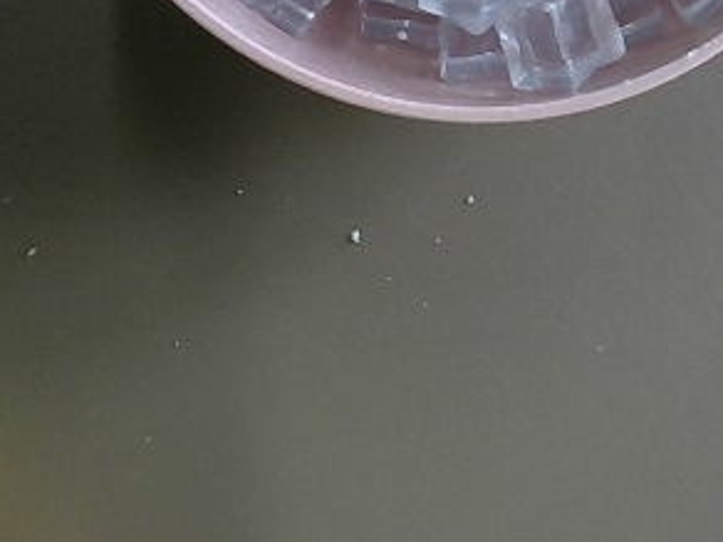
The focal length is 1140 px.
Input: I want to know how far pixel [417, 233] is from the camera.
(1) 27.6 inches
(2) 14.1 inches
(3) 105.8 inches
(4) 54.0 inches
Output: (2)
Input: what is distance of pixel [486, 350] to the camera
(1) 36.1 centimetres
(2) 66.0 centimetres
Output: (1)
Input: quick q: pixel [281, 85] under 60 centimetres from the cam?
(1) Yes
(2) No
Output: (1)
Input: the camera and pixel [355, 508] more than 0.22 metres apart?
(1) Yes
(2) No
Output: (1)
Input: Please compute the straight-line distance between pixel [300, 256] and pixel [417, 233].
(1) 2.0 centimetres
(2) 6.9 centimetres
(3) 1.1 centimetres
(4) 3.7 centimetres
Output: (4)
